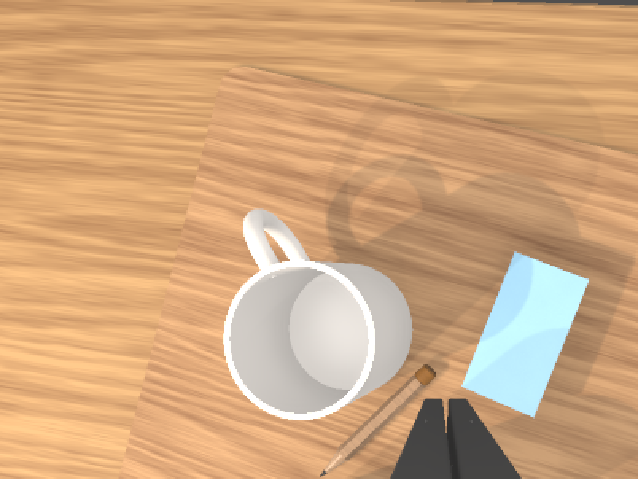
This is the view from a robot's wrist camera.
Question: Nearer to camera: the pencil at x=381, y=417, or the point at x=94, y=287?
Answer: the pencil at x=381, y=417

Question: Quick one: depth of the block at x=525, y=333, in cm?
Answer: ~42.0 centimetres

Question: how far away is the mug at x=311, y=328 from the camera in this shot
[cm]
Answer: ~47.5 centimetres

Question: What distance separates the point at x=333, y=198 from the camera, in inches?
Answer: ~18.8 inches

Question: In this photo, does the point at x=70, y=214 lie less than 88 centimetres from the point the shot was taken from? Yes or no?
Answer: yes

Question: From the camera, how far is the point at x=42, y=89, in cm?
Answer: ~54.2 centimetres

